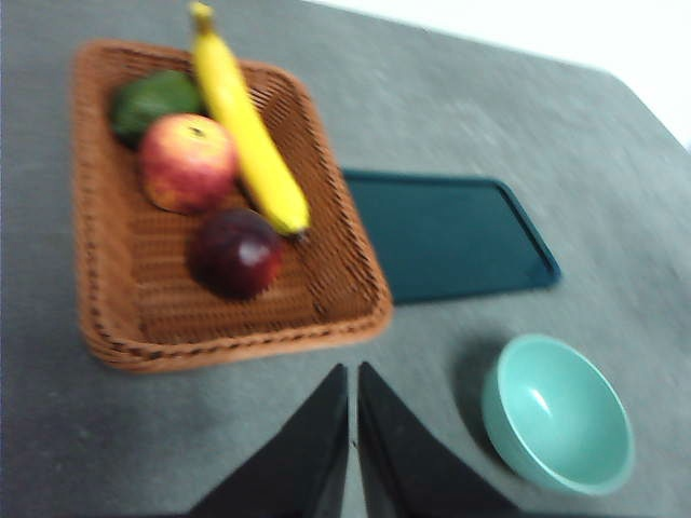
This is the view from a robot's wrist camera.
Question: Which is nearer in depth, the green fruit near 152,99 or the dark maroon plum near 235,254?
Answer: The dark maroon plum.

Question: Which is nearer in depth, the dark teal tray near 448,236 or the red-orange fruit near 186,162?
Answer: The red-orange fruit.

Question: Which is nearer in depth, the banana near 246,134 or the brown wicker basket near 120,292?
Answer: The brown wicker basket.

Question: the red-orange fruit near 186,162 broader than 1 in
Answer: Yep.

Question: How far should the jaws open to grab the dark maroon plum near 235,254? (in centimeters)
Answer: Approximately 6.0 cm.

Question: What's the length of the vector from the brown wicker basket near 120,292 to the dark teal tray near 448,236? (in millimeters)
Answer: Approximately 329 mm.

